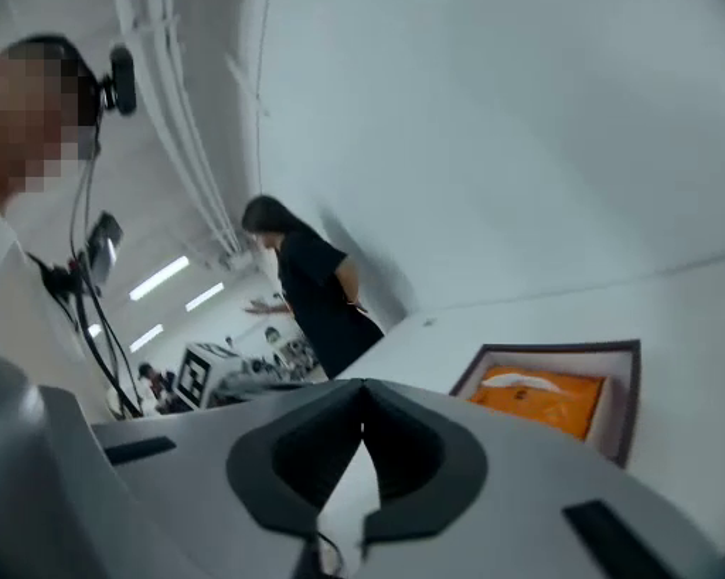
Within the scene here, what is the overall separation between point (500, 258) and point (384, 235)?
40.1 cm

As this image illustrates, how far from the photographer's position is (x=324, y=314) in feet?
2.937

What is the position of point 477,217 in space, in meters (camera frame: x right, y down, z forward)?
(0.263, -0.161, 0.436)

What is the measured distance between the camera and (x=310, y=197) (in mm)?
977

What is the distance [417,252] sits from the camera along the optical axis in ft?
2.198

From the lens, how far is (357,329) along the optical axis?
0.917 metres

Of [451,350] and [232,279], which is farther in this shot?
[232,279]

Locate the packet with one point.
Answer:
[537,391]

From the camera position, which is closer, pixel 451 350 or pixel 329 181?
pixel 451 350

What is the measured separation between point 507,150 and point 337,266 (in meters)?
0.631

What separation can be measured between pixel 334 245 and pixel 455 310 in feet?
2.261

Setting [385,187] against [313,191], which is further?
[313,191]

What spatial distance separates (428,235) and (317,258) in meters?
0.418

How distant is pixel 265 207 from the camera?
868mm

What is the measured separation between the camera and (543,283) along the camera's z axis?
0.404 meters

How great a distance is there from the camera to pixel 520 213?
1.180 ft

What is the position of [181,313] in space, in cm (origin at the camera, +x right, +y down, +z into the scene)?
(-324.2, 48.7, 318.2)

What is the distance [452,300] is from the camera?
0.678 m
